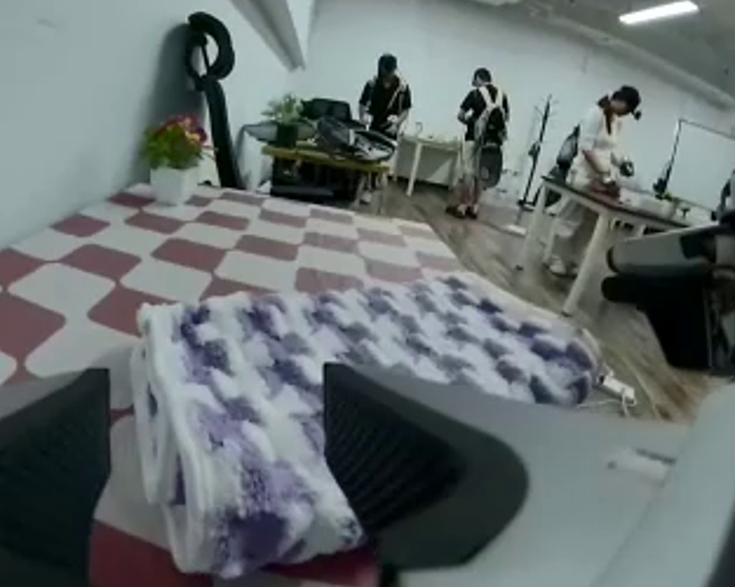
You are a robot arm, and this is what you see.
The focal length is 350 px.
> How far away from the viewer does pixel <325, 36> sit? Round it.
408 cm.
> the depth at pixel <423, 193>? Round it.
496 cm.
> Let me check the distance from pixel <423, 193> to pixel <123, 50>. Round it.
477 cm.
> pixel <412, 50> or pixel <106, 146> nearer to camera
Pixel <106, 146>.
> Does pixel <341, 416> sit beyond the 20 cm mark from the camera? Reply YES or NO.
NO.
